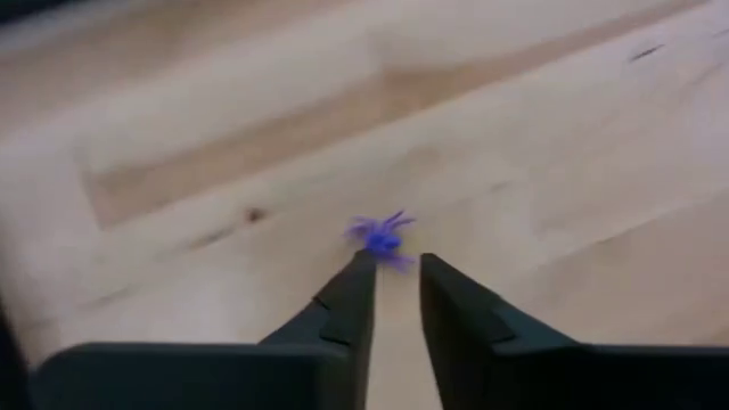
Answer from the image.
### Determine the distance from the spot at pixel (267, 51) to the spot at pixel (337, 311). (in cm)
13.3

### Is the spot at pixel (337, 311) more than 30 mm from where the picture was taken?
Yes

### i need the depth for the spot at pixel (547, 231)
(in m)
0.172

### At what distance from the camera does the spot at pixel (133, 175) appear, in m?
0.158

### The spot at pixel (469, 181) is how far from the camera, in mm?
169

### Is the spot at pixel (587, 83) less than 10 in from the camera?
Yes

